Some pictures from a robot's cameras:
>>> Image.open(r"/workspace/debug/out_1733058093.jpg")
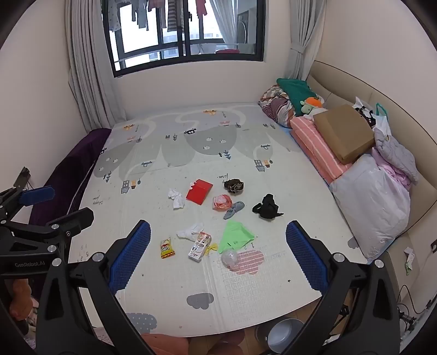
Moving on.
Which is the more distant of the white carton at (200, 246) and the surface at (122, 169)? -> The surface at (122, 169).
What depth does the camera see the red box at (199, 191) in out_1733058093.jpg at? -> About 83.9 cm.
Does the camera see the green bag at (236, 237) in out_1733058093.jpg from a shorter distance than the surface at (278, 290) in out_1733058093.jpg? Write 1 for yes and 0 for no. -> 0
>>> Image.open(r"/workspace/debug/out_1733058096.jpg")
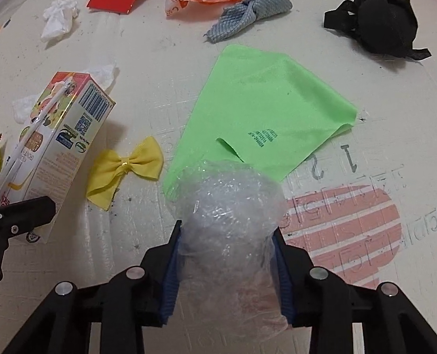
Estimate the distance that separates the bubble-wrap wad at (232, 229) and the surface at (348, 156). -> About 12.8 cm.
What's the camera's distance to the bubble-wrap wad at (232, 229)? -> About 11.8 cm.
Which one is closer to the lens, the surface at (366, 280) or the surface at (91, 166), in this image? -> The surface at (366, 280).
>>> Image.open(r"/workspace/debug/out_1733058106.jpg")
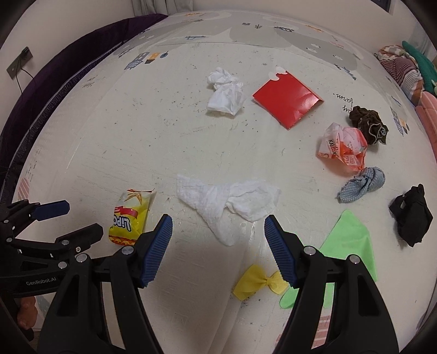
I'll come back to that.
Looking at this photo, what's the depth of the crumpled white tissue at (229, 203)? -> About 20.1 cm.
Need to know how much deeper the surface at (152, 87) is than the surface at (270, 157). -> About 8.6 cm.
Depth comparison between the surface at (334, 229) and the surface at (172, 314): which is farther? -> The surface at (334, 229).
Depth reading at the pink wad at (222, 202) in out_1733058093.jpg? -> About 78.4 cm.
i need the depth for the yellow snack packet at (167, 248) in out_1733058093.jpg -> About 65.8 cm.
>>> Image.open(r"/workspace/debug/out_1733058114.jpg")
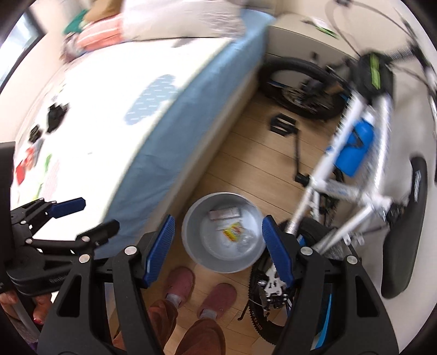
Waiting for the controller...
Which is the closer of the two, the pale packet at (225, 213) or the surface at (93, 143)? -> The surface at (93, 143).
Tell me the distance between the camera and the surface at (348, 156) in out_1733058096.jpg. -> About 18.3 cm.
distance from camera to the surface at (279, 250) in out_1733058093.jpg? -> About 65.7 cm.
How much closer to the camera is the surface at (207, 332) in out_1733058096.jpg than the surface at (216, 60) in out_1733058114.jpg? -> 22.3 cm.
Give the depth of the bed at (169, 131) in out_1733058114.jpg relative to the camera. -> About 33.9 cm.
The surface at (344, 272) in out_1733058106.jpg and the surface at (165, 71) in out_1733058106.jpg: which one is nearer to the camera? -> The surface at (344, 272) in out_1733058106.jpg.
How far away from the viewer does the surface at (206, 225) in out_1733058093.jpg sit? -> About 75.2 cm.
